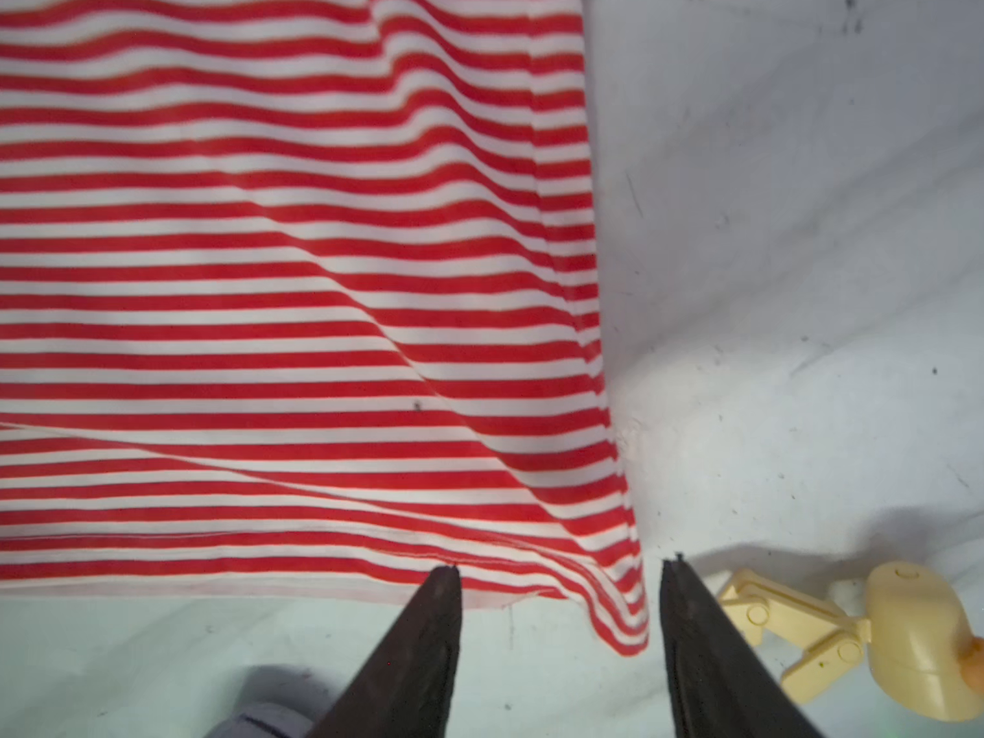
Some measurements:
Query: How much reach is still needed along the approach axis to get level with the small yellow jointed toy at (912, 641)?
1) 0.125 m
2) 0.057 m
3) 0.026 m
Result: 3
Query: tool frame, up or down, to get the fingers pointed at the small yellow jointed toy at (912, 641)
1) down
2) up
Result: 1
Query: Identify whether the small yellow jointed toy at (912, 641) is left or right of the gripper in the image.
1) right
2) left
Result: 1
